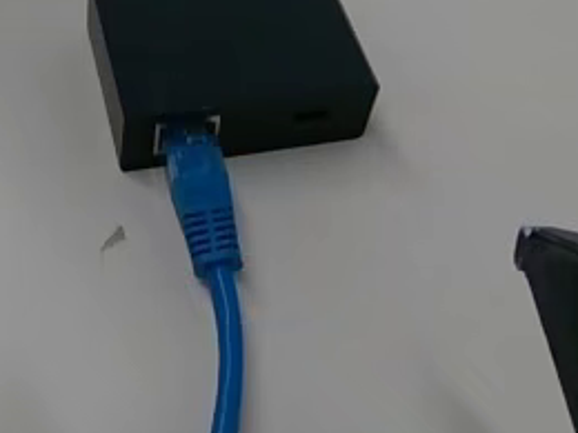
the spot at pixel [405, 198] distance to camera: 19.8cm
more distant of the spot at pixel [452, 147] / the spot at pixel [230, 349]: The spot at pixel [452, 147]
camera-to-spot at pixel [383, 416] distance: 16.8cm
the spot at pixel [370, 400] camera range: 17.0cm
